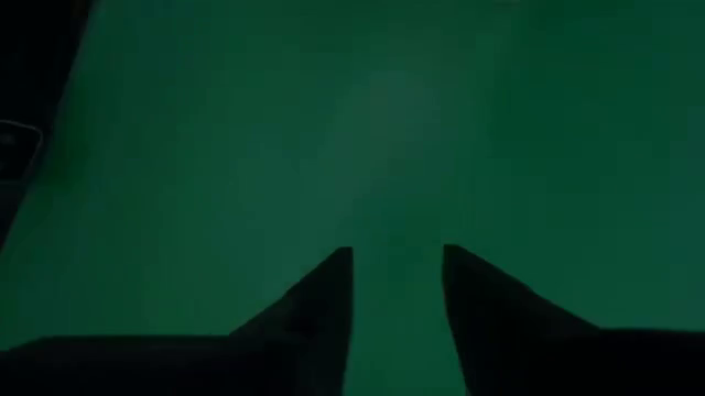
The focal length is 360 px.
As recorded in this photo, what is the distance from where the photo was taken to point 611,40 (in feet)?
0.825

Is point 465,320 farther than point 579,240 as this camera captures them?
No

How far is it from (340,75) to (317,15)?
0.047m

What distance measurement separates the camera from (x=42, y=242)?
27.1cm

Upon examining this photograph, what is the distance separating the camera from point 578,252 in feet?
0.832

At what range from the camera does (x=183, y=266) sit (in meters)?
0.267

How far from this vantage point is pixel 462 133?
0.843 feet

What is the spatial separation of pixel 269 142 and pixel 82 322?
7.80 inches

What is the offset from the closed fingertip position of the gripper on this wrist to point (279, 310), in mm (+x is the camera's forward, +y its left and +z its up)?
(-42, 25, -2)

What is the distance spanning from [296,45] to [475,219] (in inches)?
7.13

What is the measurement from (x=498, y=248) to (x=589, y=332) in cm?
20.8

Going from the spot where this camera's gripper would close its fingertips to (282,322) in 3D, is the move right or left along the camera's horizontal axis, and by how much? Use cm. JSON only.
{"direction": "left", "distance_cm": 2.3}

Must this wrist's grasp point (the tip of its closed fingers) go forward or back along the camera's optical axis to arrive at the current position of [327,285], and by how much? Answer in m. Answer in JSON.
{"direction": "back", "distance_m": 0.032}

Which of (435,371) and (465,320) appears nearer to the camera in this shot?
(465,320)

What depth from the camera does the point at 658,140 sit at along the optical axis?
250mm

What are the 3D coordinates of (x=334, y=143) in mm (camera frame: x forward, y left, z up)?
(261, 16, 40)

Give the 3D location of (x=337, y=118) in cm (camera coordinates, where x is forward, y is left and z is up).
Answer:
(26.1, 1.3, 5.9)

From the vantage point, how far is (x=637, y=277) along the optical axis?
0.252m

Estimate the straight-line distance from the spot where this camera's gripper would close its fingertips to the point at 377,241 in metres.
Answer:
0.152

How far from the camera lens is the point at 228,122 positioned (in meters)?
0.265

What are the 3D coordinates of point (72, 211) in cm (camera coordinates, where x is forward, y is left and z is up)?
(27.0, 21.6, -1.0)

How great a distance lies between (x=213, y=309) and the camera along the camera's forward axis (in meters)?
0.265

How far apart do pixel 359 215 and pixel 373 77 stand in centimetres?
10.0

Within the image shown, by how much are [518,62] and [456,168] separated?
0.088m
